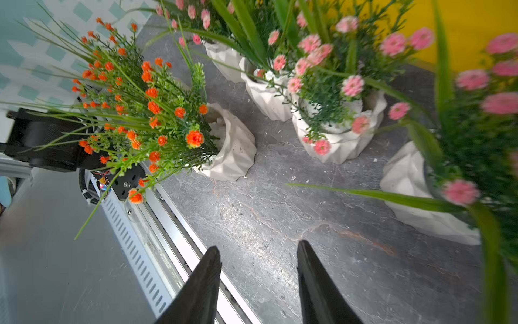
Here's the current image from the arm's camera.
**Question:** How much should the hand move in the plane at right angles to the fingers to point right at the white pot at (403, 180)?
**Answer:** right: 0.126 m / up: 0.002 m

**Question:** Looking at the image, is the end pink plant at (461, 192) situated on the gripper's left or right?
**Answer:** right

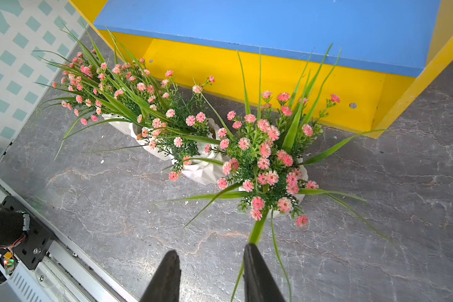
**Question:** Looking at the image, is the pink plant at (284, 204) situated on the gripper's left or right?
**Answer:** right

